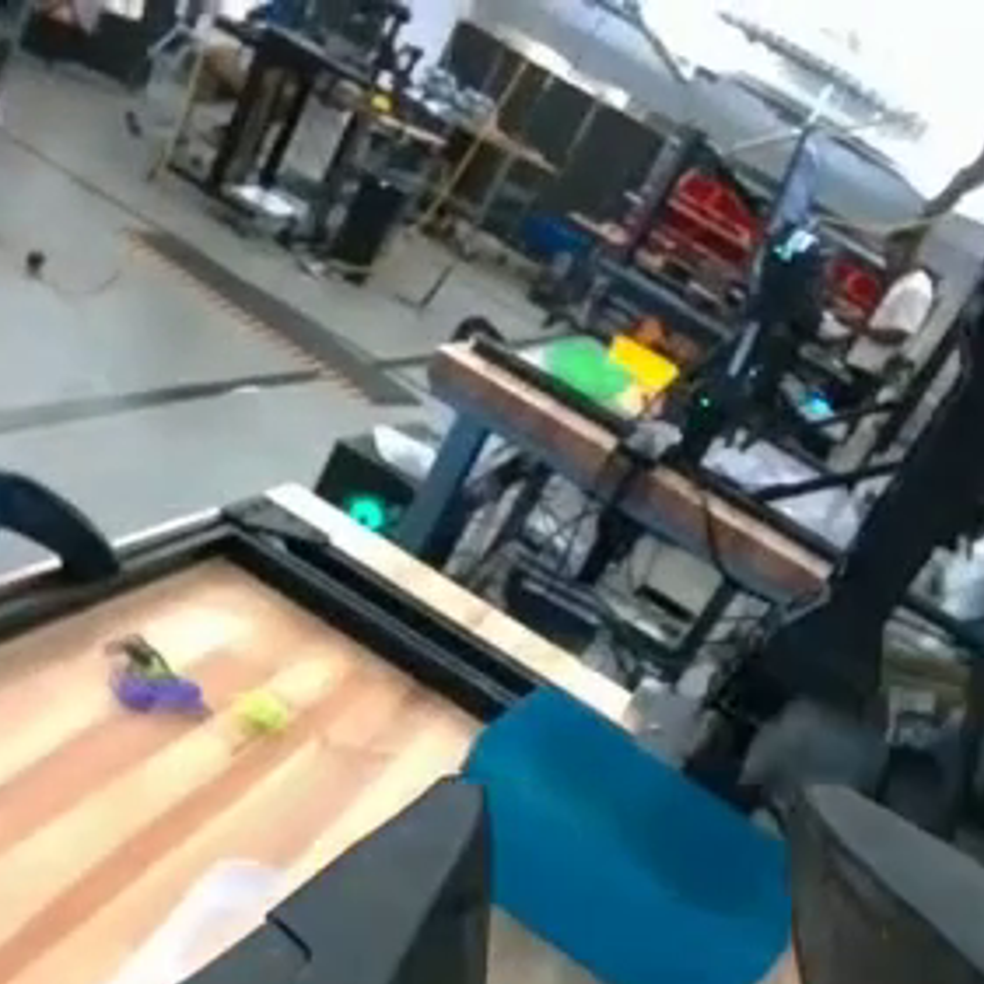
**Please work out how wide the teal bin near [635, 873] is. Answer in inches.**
About 6.9 inches across.

